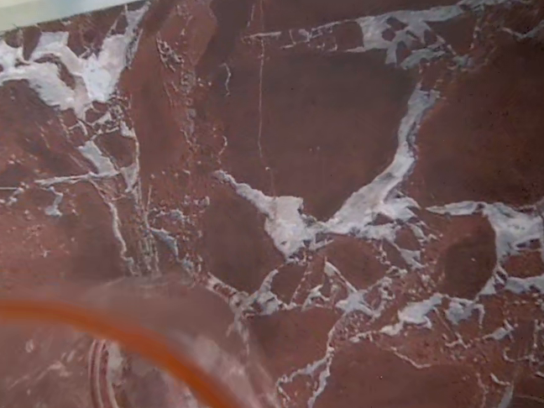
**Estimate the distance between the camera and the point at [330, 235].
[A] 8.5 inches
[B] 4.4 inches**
A

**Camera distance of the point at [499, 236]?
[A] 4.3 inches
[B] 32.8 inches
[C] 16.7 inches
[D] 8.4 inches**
D

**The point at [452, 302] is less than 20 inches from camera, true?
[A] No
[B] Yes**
B

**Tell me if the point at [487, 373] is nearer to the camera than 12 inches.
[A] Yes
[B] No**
A

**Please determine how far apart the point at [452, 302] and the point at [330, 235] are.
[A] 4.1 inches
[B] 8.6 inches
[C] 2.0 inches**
C

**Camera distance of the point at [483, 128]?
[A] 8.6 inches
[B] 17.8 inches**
A

